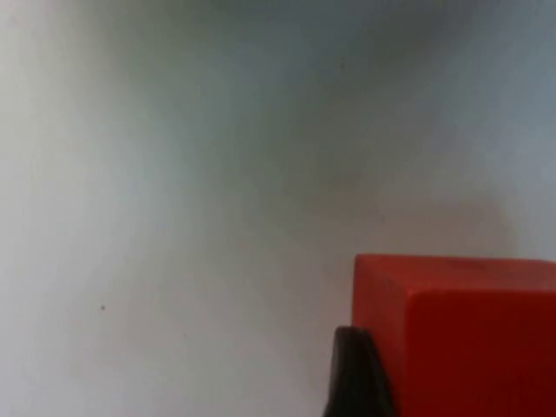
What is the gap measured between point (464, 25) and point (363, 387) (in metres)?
0.101

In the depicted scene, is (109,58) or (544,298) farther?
(109,58)

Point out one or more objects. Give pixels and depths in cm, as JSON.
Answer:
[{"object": "white table", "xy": [174, 218], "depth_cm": 12.9}, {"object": "cube", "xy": [460, 338], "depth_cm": 9.2}]

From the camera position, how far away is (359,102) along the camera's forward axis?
0.444ft

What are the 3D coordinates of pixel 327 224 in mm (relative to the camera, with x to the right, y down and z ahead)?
(13, 0, 136)

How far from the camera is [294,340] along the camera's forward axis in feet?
0.444

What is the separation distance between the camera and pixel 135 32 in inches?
4.94

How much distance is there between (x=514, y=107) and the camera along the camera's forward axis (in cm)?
14.3

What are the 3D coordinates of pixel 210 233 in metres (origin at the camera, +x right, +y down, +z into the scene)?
(-0.016, 0.002, 0.130)

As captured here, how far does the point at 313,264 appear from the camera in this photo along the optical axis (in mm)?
136

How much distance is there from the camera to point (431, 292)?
92mm

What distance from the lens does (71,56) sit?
0.411 feet

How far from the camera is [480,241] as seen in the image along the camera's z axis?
0.469 feet

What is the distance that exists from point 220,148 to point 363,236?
0.043 m

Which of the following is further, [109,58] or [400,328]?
[109,58]

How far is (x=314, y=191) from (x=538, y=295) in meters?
0.058

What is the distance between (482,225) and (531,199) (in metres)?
0.016

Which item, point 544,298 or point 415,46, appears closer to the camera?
point 544,298
